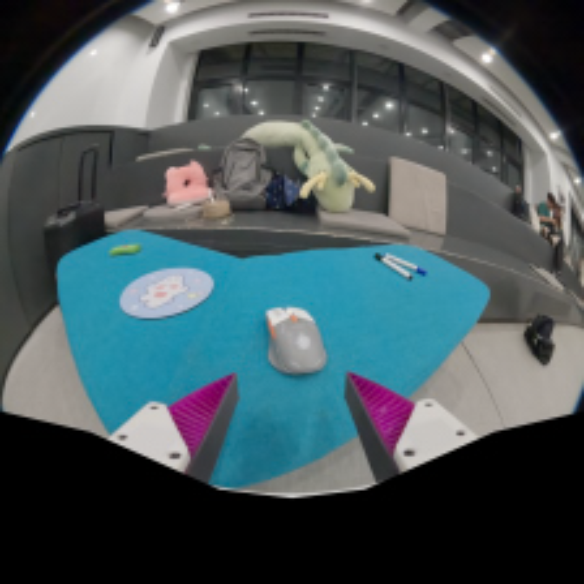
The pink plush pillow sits 48.6 inches from the camera.
